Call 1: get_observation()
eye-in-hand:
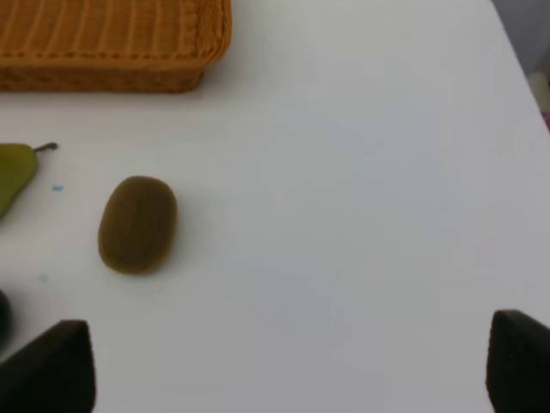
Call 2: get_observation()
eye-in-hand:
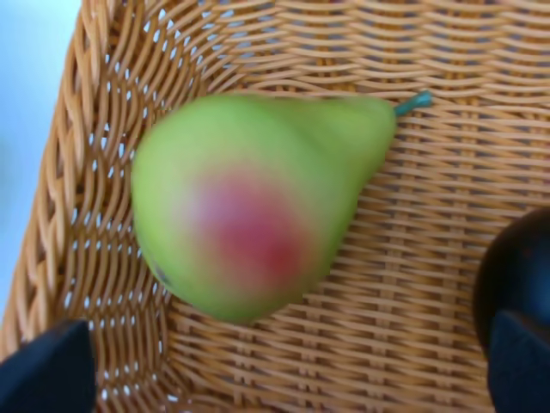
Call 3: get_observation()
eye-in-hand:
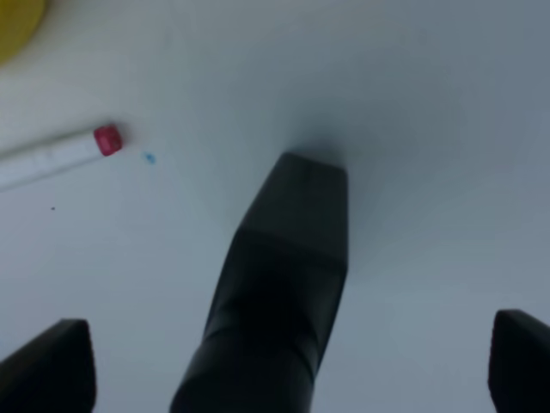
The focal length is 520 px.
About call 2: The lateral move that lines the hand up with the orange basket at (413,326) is five centimetres to the right.
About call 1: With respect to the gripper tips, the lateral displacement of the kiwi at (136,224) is eleven centimetres to the left.
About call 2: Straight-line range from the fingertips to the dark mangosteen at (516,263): seven centimetres.
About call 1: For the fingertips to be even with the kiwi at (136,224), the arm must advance twenty-six centimetres.
